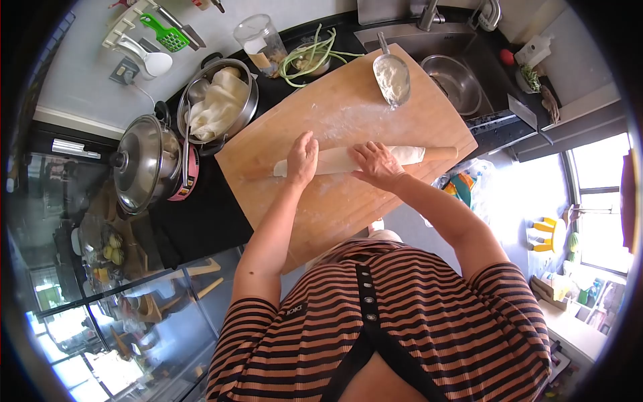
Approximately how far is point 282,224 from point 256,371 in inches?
9.90

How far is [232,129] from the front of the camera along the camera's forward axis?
1.633 ft

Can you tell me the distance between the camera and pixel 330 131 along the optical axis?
0.493 m

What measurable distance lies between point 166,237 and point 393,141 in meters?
0.777

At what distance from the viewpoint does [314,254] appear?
50.2 centimetres

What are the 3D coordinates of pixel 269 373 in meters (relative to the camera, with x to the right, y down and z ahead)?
(-0.049, 0.159, 0.139)

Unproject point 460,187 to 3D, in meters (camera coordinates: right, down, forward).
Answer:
(0.400, -0.041, 0.502)

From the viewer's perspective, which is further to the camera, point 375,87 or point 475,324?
point 375,87

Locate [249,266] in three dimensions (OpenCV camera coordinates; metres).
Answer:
(-0.116, 0.103, 0.306)

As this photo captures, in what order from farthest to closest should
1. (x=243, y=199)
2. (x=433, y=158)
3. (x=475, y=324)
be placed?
(x=243, y=199)
(x=433, y=158)
(x=475, y=324)

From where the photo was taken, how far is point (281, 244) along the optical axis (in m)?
0.350

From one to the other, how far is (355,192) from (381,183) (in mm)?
93

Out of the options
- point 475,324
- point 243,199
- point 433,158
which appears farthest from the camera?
point 243,199

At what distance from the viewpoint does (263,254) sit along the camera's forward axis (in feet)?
1.051

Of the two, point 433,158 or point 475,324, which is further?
point 433,158

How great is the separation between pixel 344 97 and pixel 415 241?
1.015 m

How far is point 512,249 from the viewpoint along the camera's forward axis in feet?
3.440

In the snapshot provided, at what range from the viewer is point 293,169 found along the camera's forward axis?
40.6 centimetres

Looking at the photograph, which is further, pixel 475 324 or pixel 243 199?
pixel 243 199

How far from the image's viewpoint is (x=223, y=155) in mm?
527

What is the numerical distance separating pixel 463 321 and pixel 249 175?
53.2 centimetres

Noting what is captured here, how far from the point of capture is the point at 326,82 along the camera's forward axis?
496 millimetres

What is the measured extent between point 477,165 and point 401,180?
0.327 metres
